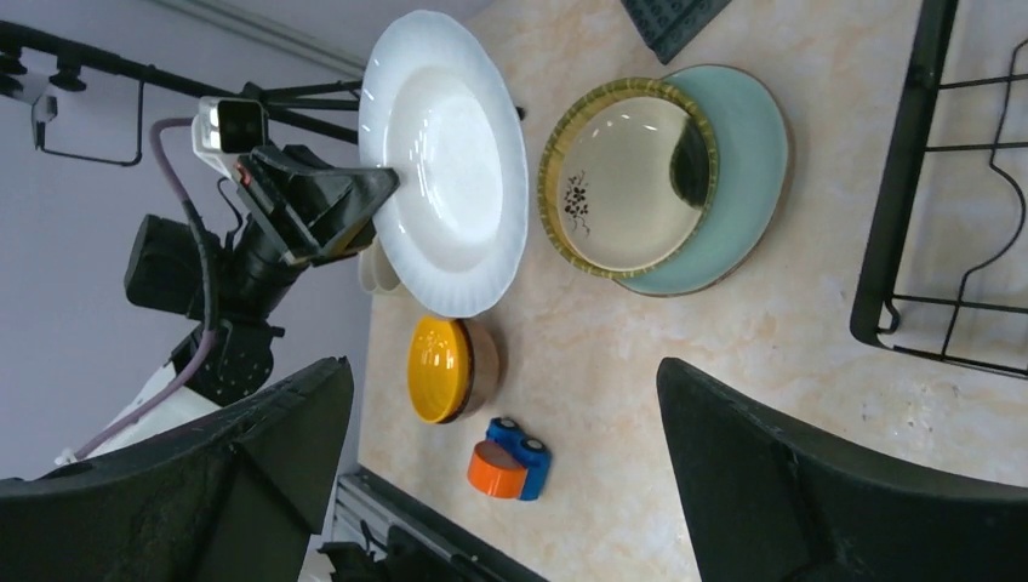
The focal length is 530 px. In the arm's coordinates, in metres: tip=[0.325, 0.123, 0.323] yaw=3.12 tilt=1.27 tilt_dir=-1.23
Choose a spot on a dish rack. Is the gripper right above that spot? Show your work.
Dish rack: pixel (890, 308)
Going straight down, the gripper lands at: (857, 397)
Gap right in the picture ≈ 0.031 m
Gap up in the picture ≈ 0.053 m
Picture right, in the arm's axes = (cos(yaw), sin(yaw)) = (cos(3.12), sin(3.12)) = (-1.000, 0.022)
Picture up, in the arm's axes = (-sin(yaw), cos(yaw)) = (-0.022, -1.000)
Move = gap right · picture right + gap up · picture up = 0.031 · (-1.000, 0.022) + 0.053 · (-0.022, -1.000) = (-0.032, -0.052) m
Goal = tip + move = (0.325, 0.123) + (-0.032, -0.052) = (0.293, 0.071) m
Distance to move = √((-0.032)² + (-0.052)²) = 0.061 m
Lined up (within 0.02 m)? 0.061 ≥ 0.02, so no
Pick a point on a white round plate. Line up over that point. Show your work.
White round plate: pixel (440, 126)
Going straight down, the gripper lands at: (857, 397)
Gap right in the picture ≈ -0.144 m
Gap up in the picture ≈ 0.169 m
Picture right, in the arm's axes = (cos(yaw), sin(yaw)) = (cos(3.12), sin(3.12)) = (-1.000, 0.022)
Picture up, in the arm's axes = (-sin(yaw), cos(yaw)) = (-0.022, -1.000)
Move = gap right · picture right + gap up · picture up = -0.144 · (-1.000, 0.022) + 0.169 · (-0.022, -1.000) = (0.140, -0.172) m
Goal = tip + move = (0.325, 0.123) + (0.140, -0.172) = (0.465, -0.049) m
Distance to move = √(0.140² + (-0.172)²) = 0.222 m
Lined up before moving (within 0.02 m)? 0.222 ≥ 0.02, so no
